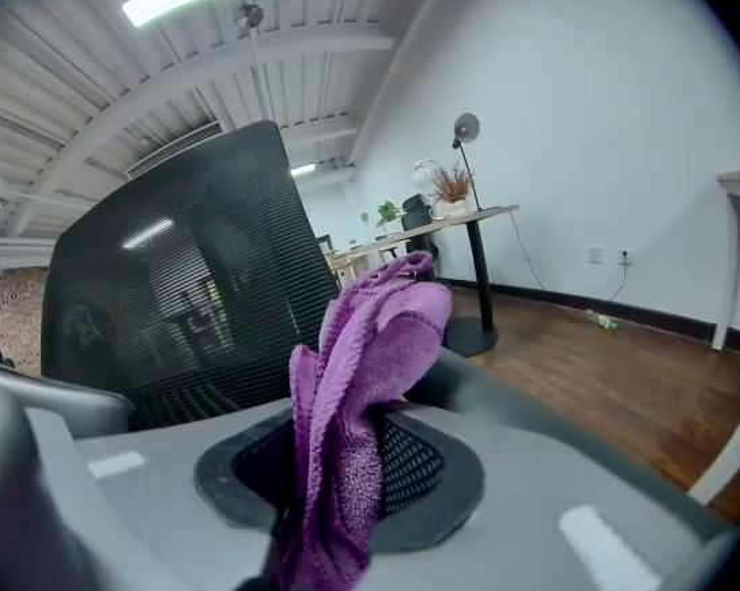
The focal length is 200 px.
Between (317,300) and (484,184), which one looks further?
(484,184)

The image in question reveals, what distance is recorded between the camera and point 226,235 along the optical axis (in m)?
0.175

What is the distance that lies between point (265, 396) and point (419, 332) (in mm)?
146

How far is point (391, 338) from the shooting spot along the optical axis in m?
0.084

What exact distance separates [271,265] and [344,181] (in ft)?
15.918

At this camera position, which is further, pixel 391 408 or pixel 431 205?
pixel 431 205

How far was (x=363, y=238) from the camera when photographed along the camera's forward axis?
4.788 metres

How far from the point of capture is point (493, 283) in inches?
74.62

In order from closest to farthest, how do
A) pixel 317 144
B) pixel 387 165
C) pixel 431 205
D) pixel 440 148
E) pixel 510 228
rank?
pixel 510 228, pixel 440 148, pixel 431 205, pixel 387 165, pixel 317 144

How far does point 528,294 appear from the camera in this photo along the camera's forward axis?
60.28 inches

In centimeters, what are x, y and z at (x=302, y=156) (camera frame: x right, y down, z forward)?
(-129.3, -284.6, 357.2)

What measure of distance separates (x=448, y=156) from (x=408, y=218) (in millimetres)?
942

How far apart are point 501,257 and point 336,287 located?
196.8cm

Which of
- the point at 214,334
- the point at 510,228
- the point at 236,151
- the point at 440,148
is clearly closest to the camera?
the point at 214,334

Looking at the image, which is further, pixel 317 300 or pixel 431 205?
pixel 431 205

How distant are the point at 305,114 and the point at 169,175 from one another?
136.32 inches

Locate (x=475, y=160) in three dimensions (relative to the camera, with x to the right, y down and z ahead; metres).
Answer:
(0.928, -1.136, 1.516)

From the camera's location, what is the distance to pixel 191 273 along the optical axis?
160 millimetres

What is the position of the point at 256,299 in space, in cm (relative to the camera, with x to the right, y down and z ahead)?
(-10.1, 0.4, 16.6)

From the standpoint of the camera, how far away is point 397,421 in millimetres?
70

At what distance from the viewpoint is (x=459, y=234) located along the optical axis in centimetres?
207.7

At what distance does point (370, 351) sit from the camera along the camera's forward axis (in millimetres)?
80

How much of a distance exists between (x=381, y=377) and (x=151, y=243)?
281 mm
